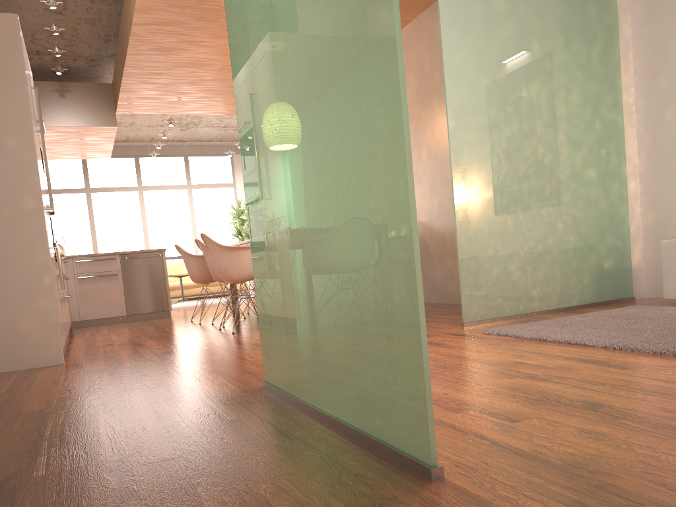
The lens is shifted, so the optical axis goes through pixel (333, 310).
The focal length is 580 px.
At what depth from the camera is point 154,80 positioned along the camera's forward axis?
6.72 meters

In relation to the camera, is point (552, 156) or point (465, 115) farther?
point (552, 156)

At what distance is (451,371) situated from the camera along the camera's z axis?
2457 mm

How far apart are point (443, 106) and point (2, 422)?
455 centimetres

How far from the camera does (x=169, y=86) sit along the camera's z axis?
23.0 ft

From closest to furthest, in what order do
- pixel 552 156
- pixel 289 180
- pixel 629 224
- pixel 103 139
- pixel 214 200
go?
pixel 289 180 < pixel 552 156 < pixel 629 224 < pixel 103 139 < pixel 214 200

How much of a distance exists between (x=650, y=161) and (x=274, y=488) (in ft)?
13.9

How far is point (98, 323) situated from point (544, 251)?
5.45 metres

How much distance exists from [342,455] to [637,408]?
2.88 ft

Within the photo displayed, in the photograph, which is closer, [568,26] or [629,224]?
[568,26]

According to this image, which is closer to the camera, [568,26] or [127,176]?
[568,26]

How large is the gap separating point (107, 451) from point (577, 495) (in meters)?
1.32

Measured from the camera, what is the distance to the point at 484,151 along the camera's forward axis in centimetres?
387

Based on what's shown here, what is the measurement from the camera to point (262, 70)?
2039mm

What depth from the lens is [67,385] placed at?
3039 mm

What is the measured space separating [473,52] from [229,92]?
4.43m

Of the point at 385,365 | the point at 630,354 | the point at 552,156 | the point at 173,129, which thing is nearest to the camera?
the point at 385,365

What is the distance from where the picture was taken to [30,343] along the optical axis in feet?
12.6

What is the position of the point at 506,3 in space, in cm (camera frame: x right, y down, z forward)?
(116, -205, 390)

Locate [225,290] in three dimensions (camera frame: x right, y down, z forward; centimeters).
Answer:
(-207, -37, 1114)

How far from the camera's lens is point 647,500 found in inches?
43.2

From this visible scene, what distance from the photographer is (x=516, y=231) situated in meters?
3.99

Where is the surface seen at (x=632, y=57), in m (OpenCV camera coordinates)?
(2.27, -1.92, 4.42)
